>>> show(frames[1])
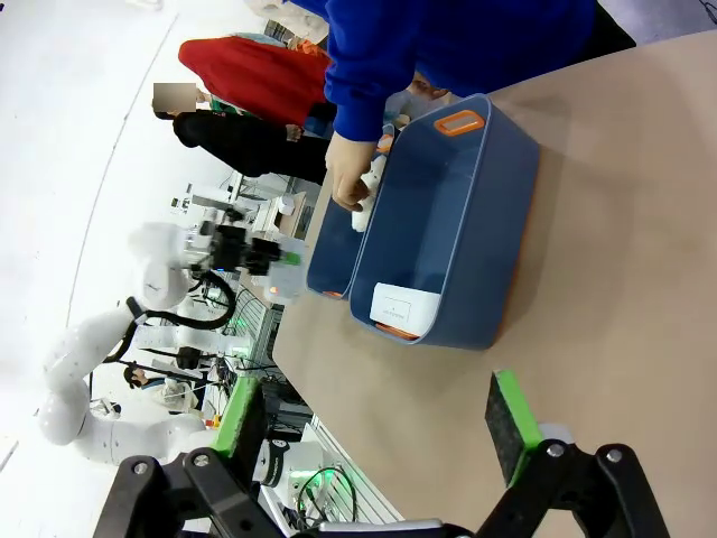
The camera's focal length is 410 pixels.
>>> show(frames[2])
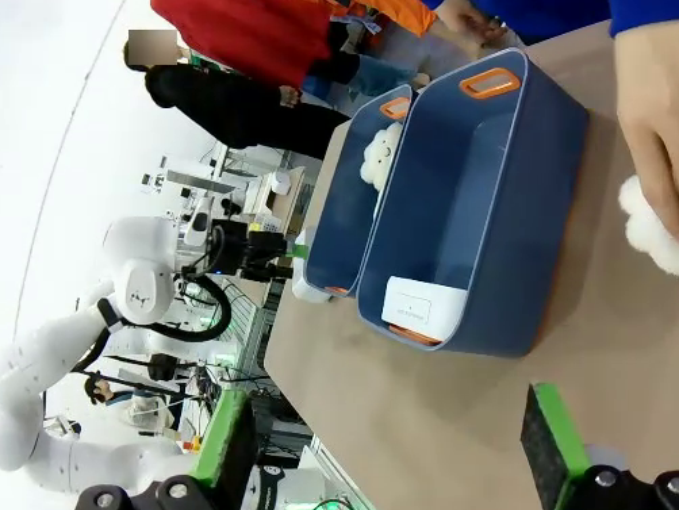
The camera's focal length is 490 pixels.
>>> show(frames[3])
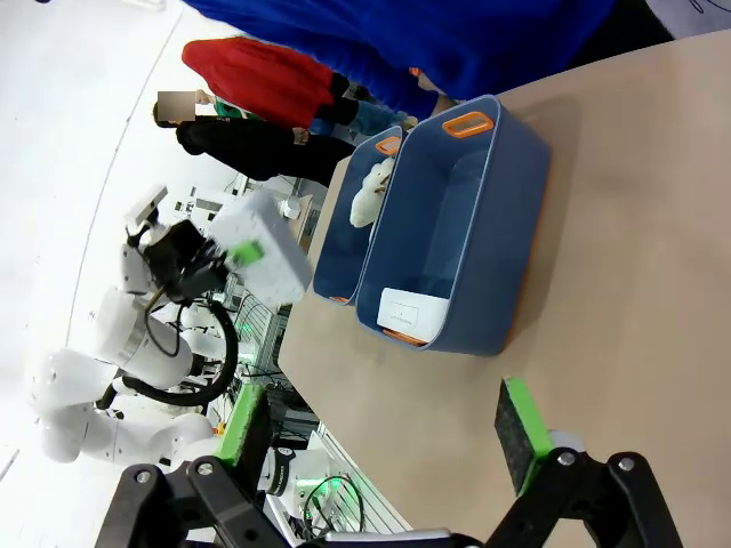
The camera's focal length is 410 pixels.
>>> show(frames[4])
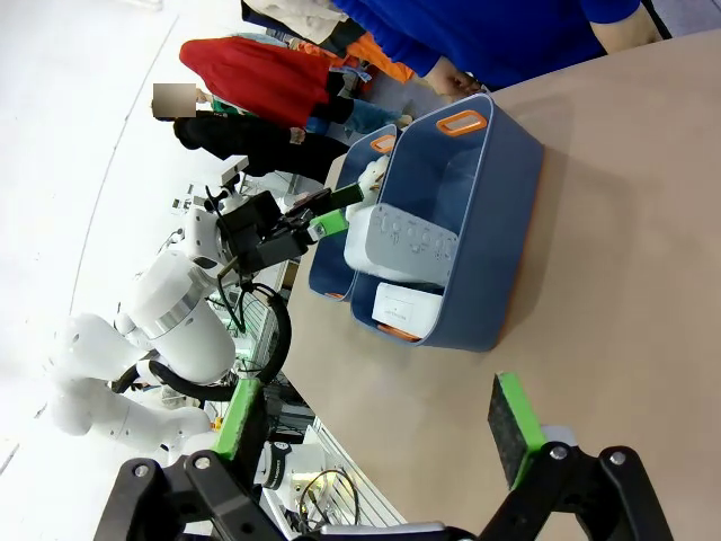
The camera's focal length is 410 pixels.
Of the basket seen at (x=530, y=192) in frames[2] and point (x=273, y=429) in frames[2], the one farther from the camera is point (x=273, y=429) in frames[2].
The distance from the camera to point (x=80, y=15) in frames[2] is 4036 millimeters.
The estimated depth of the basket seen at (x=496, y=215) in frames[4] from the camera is 385 millimeters.
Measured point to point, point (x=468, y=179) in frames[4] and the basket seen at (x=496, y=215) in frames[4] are 158 millimeters apart.
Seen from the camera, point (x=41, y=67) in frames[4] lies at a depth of 3309 millimeters.
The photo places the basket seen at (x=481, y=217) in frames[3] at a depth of 370 millimeters.
